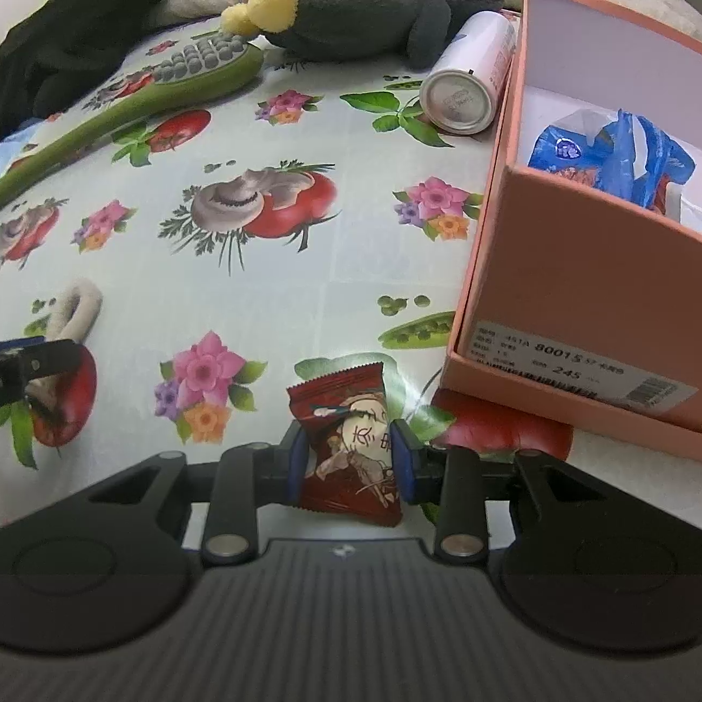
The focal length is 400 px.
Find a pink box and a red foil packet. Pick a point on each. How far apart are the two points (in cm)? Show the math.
Pink box: at (626, 291), depth ~ 8.7 cm
Red foil packet: at (341, 410), depth ~ 15.0 cm
Difference across the image ~ 8.6 cm
Depth difference = 15.0 - 8.7 = 6.3 cm
Straight-line distance = sqrt(difference across the image**2 + depth difference**2) = sqrt(8.6**2 + 6.3**2) = 10.7 cm
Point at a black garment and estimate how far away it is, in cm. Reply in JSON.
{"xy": [71, 45], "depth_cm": 36.5}
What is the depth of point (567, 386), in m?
0.14
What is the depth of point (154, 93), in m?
0.31
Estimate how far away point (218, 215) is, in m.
0.25
